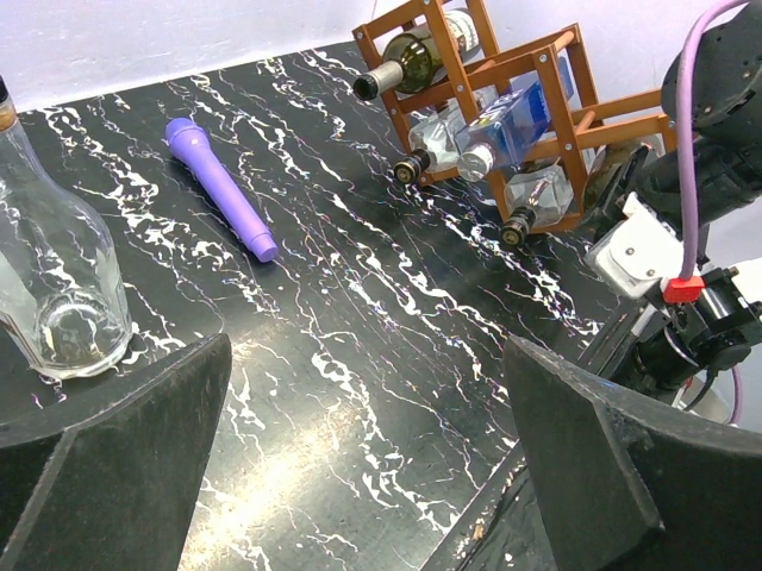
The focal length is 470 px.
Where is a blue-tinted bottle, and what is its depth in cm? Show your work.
Position in the image: (498, 142)
Endpoints: (485, 110), (527, 154)
Apparent size = √((527 - 485)² + (154 - 110)²) = 61 px
Real size ≈ 7.1 cm
Depth = focal length · real size / apparent size = 470 · 7.1 / 61 = 54.7 cm
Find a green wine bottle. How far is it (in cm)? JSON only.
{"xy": [411, 64], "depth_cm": 57.2}
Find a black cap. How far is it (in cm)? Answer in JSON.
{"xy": [413, 163], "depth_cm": 57.1}
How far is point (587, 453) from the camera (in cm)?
9.3
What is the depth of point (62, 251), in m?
0.315
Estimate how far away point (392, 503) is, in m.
0.403
